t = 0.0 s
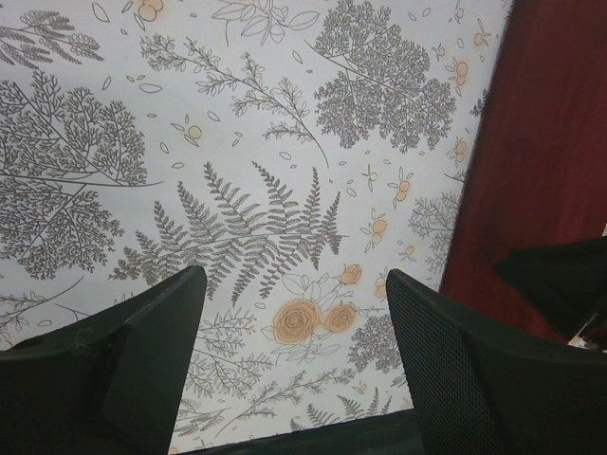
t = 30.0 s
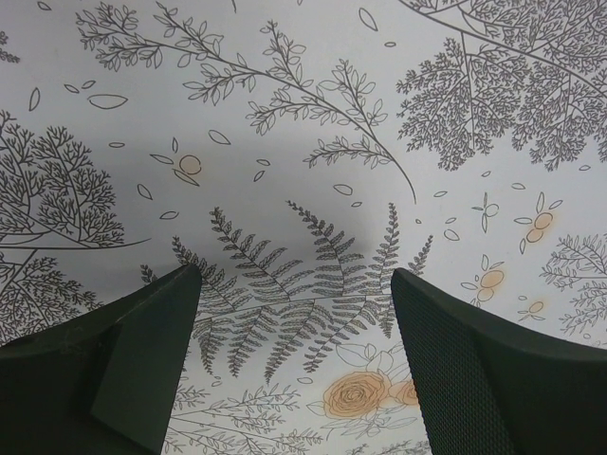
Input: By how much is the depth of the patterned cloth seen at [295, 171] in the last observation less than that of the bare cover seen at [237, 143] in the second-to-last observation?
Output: 8.5 centimeters
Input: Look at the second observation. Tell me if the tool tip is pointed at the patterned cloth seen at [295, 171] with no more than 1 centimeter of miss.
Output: no
